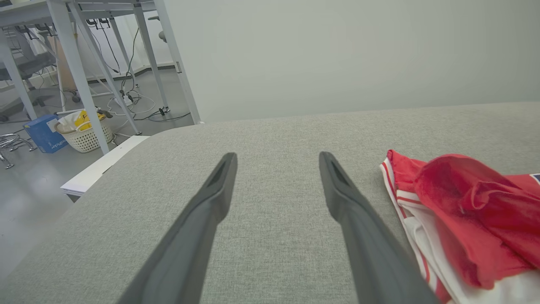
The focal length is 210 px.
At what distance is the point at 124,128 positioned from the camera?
1.41m

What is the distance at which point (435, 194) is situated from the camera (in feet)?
0.63

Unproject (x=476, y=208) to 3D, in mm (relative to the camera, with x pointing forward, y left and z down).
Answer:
(160, -169, 53)

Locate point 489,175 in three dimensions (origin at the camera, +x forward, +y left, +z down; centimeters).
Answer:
(16.9, -18.9, 2.7)

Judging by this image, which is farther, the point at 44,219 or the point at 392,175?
the point at 44,219

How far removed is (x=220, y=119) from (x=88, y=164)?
933mm

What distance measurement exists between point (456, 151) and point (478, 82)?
513 mm

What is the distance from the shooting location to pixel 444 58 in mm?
567

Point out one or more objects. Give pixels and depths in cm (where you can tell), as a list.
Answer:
- floor (25, 190)
- white basket (86, 137): 116.7 cm
- blue box (42, 135): 123.3 cm

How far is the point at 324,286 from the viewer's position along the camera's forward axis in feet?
0.57

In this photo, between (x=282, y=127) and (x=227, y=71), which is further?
(x=227, y=71)

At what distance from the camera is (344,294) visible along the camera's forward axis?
167mm

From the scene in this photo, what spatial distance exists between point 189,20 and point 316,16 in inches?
14.08

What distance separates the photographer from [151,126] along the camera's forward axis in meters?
1.43

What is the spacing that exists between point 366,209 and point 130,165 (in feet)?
1.40

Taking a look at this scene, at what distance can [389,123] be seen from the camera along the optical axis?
1.230ft

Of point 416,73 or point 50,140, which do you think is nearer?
point 416,73

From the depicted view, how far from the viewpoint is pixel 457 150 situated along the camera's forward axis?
28.7 centimetres
